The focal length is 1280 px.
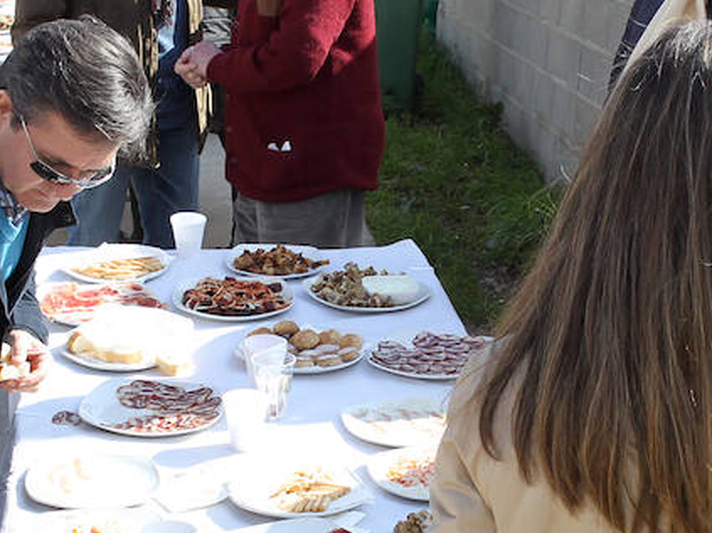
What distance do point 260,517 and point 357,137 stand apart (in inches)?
90.4

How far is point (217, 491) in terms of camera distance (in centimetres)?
255

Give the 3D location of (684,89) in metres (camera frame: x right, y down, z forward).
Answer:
(0.36, -0.19, 1.39)

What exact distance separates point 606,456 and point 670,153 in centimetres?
33

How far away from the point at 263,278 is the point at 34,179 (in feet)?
4.11

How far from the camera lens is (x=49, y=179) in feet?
8.41

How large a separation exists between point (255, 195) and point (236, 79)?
466 mm

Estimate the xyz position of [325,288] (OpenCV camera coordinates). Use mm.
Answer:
(-86, 61, 3664)

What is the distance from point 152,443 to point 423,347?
81 centimetres

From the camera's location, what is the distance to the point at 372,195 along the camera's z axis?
23.8 ft

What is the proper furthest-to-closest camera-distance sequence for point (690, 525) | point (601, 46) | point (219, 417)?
point (601, 46)
point (219, 417)
point (690, 525)

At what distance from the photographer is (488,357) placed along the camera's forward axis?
1.53 m

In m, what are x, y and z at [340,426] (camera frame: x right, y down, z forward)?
(-0.03, 0.36, 2.92)

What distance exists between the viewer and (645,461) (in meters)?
1.38

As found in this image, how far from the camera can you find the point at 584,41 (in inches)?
247

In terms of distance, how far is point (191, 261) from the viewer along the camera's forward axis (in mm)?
3921

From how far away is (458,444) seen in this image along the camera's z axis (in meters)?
1.50

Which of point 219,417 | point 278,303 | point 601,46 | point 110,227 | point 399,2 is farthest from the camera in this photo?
point 399,2

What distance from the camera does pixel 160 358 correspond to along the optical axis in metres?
3.15

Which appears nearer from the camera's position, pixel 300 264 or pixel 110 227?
pixel 300 264

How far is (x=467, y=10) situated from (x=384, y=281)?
5.37 m

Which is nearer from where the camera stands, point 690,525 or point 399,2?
point 690,525

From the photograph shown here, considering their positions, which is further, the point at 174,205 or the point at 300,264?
the point at 174,205
